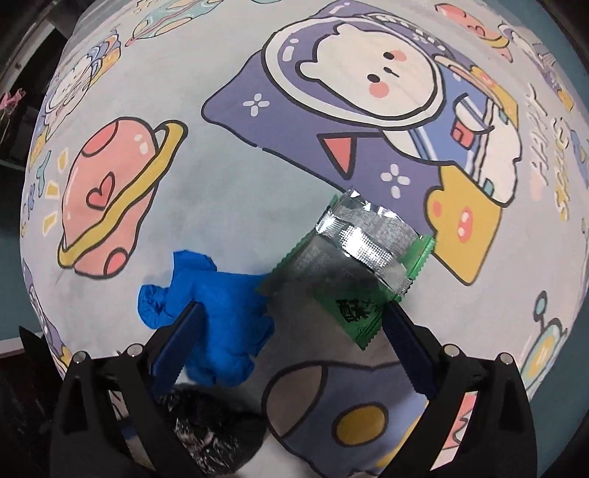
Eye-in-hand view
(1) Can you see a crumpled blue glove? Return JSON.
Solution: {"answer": true}
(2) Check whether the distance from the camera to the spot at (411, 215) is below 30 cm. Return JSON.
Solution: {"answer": true}
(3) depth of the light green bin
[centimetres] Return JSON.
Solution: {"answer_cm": null}
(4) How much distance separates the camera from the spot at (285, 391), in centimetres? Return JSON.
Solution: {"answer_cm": 12.5}
